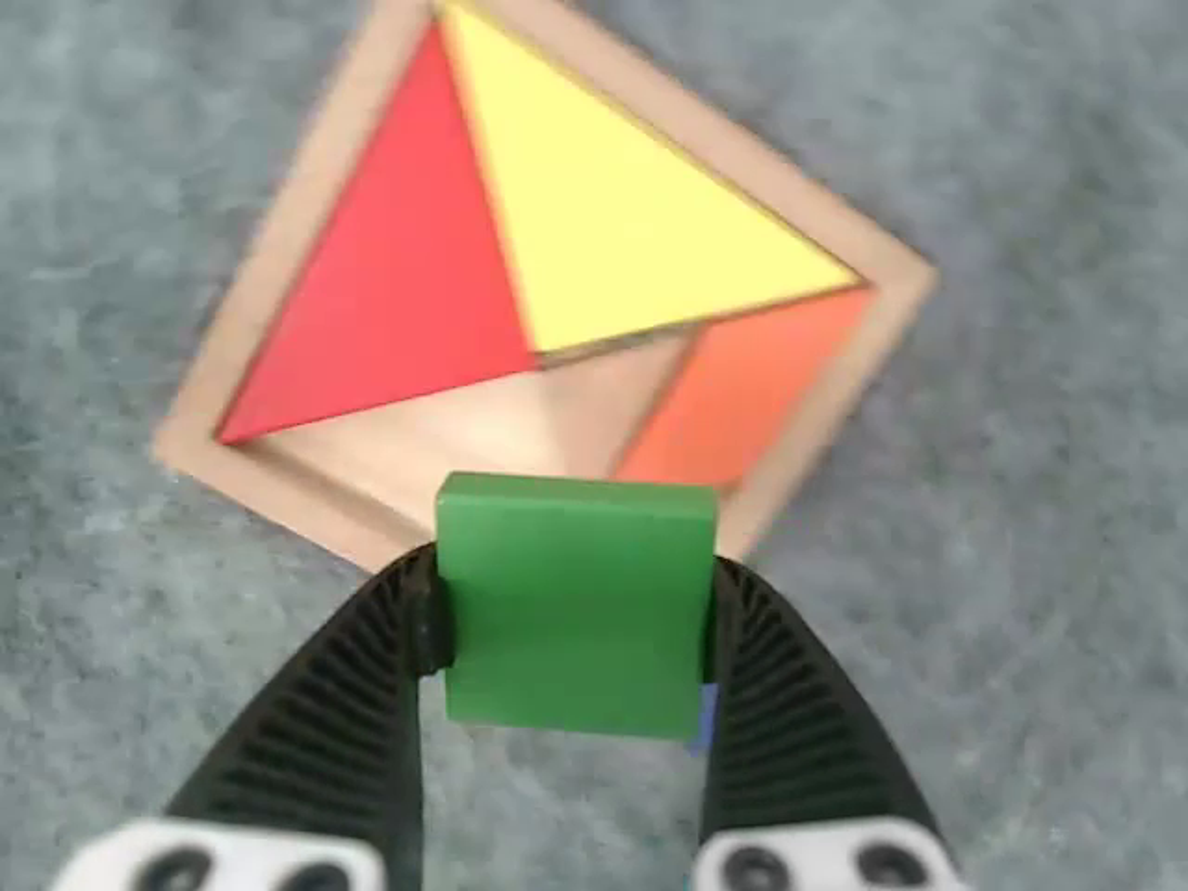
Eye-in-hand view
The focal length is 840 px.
Q1. What would you say the width of the green square at pixel (576,576) is?
A1. The real-world width of the green square at pixel (576,576) is close to 3.6 cm.

Q2. Length of the straight line joining the red triangle at pixel (398,310) and the large yellow triangle at pixel (624,240)?
A2. The vector from the red triangle at pixel (398,310) to the large yellow triangle at pixel (624,240) has a length of 5.0 cm.

Q3. For this image, determine the depth of the green square at pixel (576,576).
A3. The camera's distance to the green square at pixel (576,576) comes out to 11.9 cm.

Q4. Where along the depth axis is the large yellow triangle at pixel (624,240), counting from the camera?
A4. The range from the camera to the large yellow triangle at pixel (624,240) is 17.7 cm.

